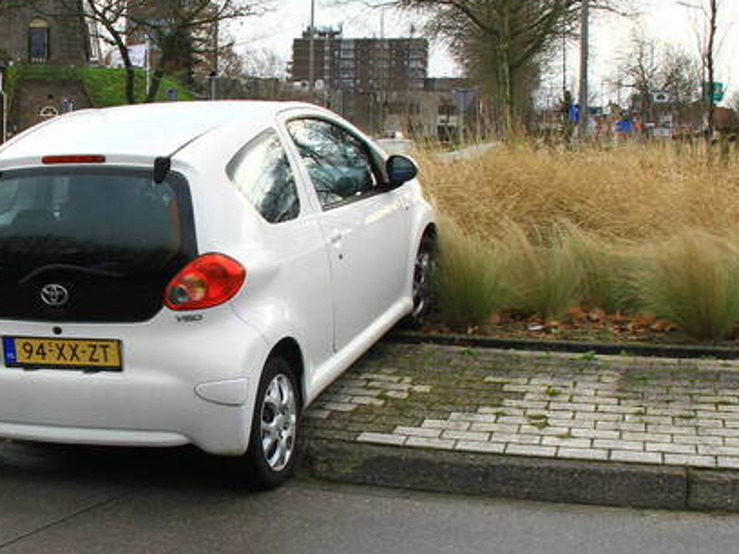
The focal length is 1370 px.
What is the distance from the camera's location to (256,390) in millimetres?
5927

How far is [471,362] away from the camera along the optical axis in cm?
825

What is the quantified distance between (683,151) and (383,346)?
5012 mm

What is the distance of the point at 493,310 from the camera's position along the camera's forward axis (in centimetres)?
918

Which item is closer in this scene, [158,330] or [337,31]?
[158,330]

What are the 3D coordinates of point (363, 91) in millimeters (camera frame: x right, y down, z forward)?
(-286, -7068, 52625)

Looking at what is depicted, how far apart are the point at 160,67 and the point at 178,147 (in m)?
14.5

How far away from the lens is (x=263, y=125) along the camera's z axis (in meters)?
6.99

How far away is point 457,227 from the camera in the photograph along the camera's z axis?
33.2 ft

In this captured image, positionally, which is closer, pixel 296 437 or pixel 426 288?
pixel 296 437

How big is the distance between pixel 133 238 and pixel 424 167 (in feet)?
20.4

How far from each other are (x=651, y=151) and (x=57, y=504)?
776 cm

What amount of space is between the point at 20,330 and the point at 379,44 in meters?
57.2

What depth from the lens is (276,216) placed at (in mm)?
6551

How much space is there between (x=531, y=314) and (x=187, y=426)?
4103mm

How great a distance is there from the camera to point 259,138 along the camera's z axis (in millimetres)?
6867

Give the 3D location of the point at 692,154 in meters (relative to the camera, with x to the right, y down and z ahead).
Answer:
(2.73, -1.05, 12.30)

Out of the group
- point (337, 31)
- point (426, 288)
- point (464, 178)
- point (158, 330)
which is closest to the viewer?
point (158, 330)

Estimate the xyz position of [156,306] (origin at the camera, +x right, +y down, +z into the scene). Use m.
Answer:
(-0.92, 0.13, 5.90)

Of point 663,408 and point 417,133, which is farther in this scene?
point 417,133

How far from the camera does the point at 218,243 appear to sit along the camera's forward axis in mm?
5976

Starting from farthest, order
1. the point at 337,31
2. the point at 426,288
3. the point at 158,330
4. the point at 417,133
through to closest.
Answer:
1. the point at 337,31
2. the point at 417,133
3. the point at 426,288
4. the point at 158,330

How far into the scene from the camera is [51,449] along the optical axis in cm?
693
